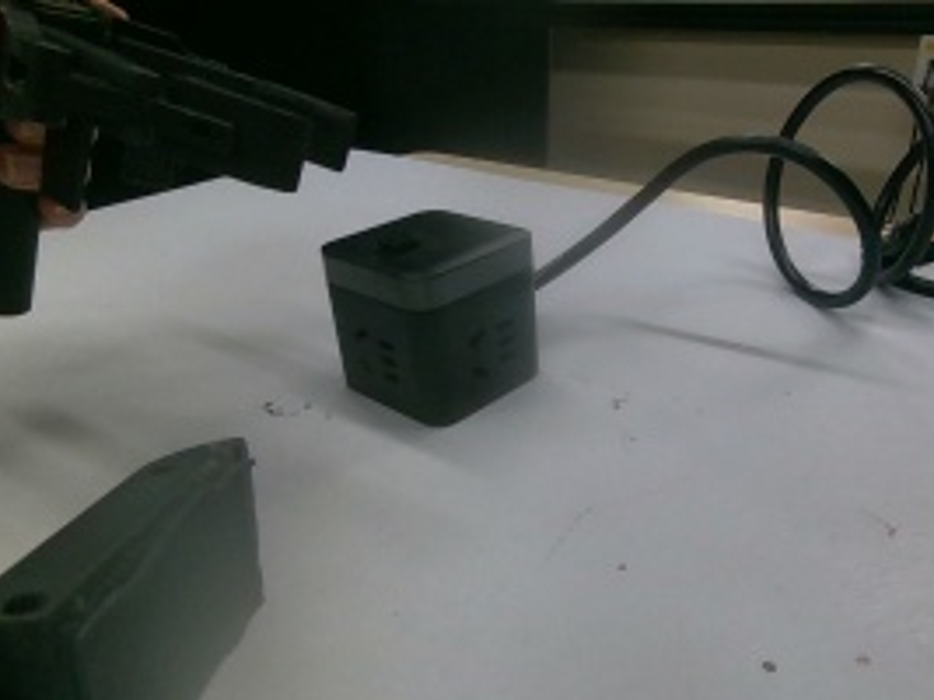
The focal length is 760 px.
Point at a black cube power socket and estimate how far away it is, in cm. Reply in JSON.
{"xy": [432, 271], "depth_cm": 24.2}
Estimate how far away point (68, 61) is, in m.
0.201
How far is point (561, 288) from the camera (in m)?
0.371
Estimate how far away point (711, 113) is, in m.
1.448
